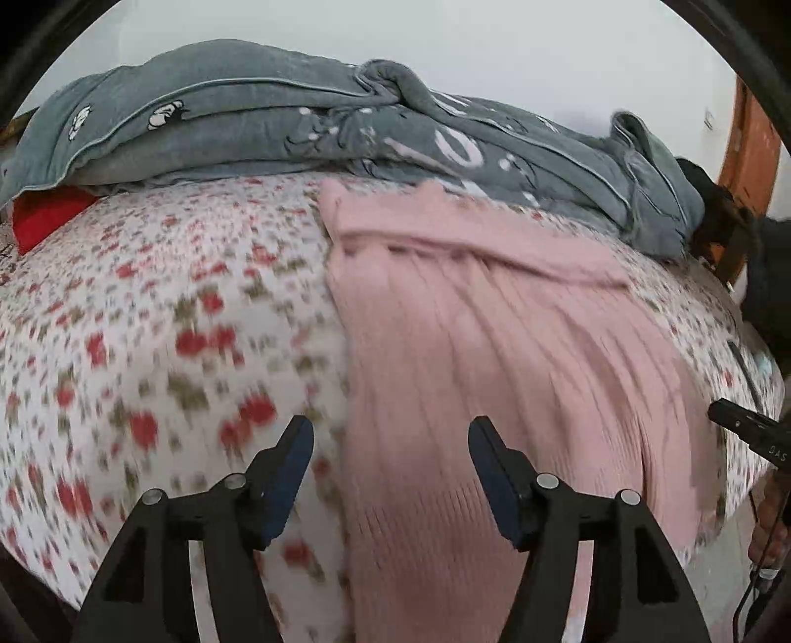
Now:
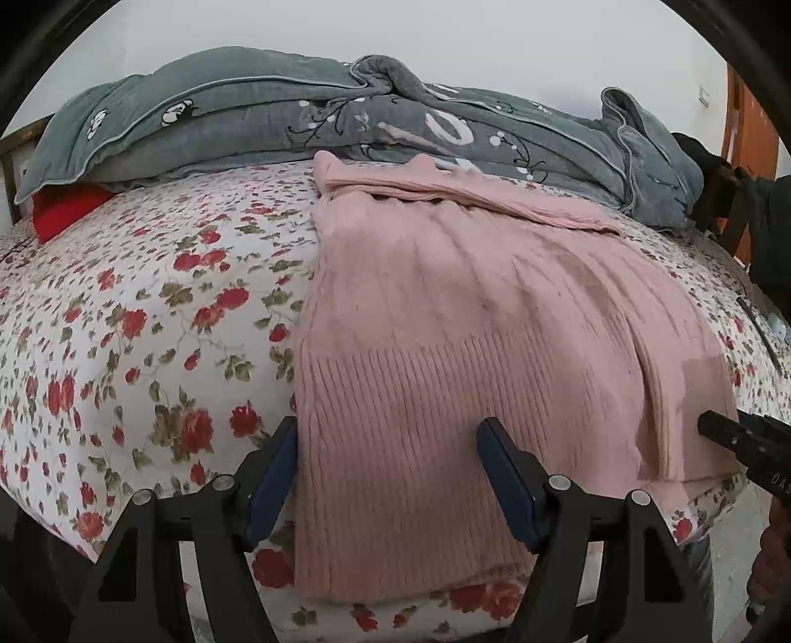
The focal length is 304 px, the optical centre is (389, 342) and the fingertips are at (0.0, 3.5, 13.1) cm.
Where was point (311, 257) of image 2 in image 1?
[332, 347]
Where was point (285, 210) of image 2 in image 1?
[292, 259]
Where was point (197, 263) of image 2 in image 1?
[202, 347]
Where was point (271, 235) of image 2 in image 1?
[282, 305]
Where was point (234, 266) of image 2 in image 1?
[248, 358]
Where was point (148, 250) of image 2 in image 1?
[139, 311]
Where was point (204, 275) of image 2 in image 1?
[215, 368]
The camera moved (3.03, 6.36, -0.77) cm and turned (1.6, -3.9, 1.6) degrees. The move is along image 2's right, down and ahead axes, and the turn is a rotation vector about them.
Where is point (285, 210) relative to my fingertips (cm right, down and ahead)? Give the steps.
Same point in image 1: (292, 259)
Lens distortion: too large to triangulate
Depth ≈ 25.0 cm
Right of the camera ≈ -9.5 cm
Down from the camera ≈ -12.1 cm
Offset = (right, down, depth) - fingertips = (-9.5, -12.1, 25.0) - (0.0, 3.5, 13.1) = (-9.5, -15.6, 11.9) cm
Is that point where the fingertips would close? no
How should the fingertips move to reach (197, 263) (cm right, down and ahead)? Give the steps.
Same point in image 1: (202, 347)
Lens distortion: too large to triangulate
Depth ≈ 17.0 cm
Right of the camera ≈ -13.0 cm
Down from the camera ≈ -5.3 cm
Offset = (right, down, depth) - fingertips = (-13.0, -5.3, 17.0) - (0.0, 3.5, 13.1) = (-13.0, -8.8, 3.9) cm
Is that point where the fingertips would close? no
